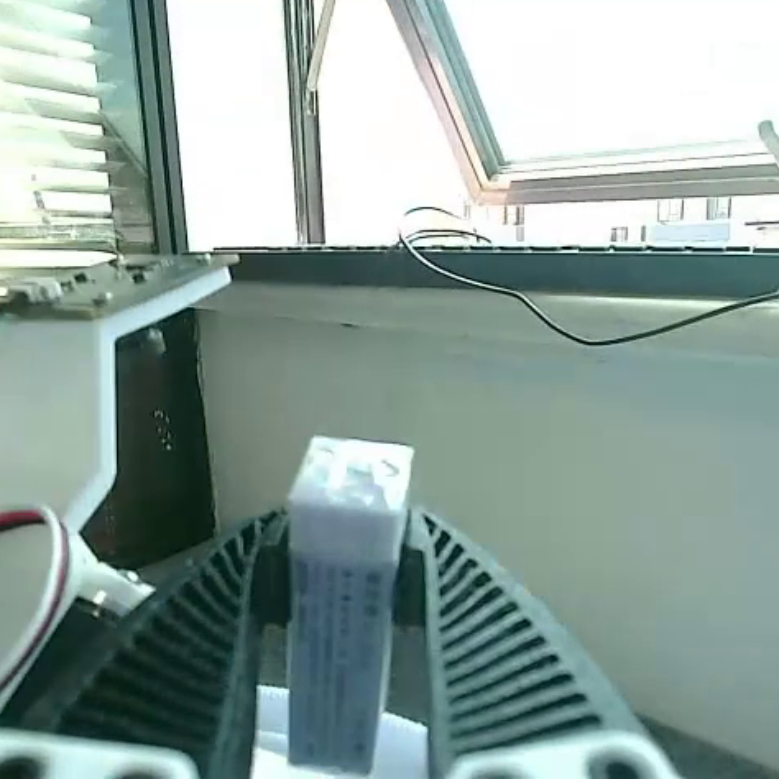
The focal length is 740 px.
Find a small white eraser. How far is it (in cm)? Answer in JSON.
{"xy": [345, 507], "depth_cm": 11.2}
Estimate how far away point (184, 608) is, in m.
0.096
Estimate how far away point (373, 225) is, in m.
0.785
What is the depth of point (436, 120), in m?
0.819
